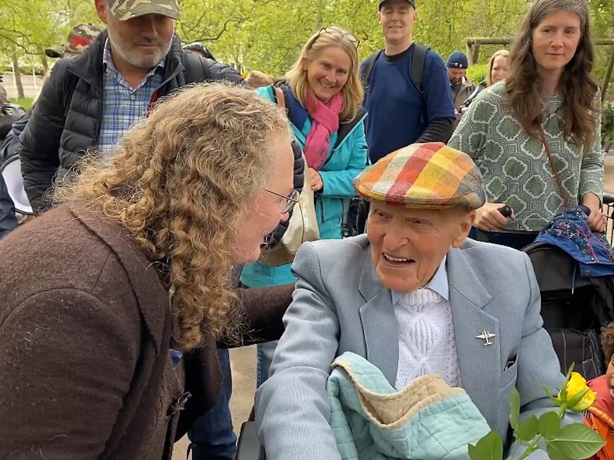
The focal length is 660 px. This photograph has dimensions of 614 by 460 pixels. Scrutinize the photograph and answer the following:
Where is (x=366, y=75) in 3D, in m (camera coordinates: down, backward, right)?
(-0.97, -4.17, 0.38)

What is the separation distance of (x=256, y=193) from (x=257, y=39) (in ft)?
53.1

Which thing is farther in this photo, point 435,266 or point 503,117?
point 503,117

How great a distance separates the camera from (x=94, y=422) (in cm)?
126

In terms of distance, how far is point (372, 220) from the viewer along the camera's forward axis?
189cm

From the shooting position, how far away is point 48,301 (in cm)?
118

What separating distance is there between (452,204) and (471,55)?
932 centimetres

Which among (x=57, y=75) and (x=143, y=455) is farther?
(x=57, y=75)

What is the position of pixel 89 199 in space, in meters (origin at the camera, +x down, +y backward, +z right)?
(-0.06, -1.41, -0.46)

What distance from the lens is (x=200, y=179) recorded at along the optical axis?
4.44 feet

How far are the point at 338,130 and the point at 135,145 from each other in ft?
6.30

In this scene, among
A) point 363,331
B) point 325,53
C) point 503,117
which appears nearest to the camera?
point 363,331

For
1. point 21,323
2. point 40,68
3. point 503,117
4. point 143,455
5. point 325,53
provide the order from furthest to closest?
point 40,68 > point 325,53 > point 503,117 > point 143,455 > point 21,323

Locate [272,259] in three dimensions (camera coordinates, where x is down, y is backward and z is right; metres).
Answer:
(0.13, -3.00, -0.16)

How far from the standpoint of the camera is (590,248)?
233 centimetres

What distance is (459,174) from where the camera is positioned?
71.0 inches

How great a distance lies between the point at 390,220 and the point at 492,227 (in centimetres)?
92

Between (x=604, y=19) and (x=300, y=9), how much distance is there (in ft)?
22.8

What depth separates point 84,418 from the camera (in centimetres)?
124

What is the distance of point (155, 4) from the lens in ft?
8.52

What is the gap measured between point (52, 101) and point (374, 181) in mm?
1613

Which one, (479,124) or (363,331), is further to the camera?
(479,124)

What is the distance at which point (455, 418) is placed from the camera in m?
1.64
